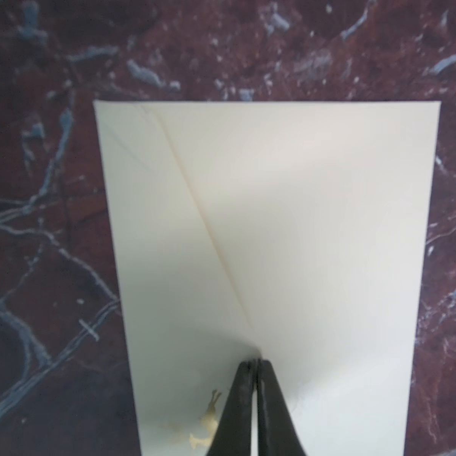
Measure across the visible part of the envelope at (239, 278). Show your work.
Real span ≈ 11.1 cm
Opposite edges: (118, 278), (420, 279)
Span in the image = sqrt((420 - 118)^2 + (279 - 278)^2) = 302 px
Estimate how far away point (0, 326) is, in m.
0.085
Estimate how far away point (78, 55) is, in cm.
7.4
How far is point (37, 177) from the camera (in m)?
0.078
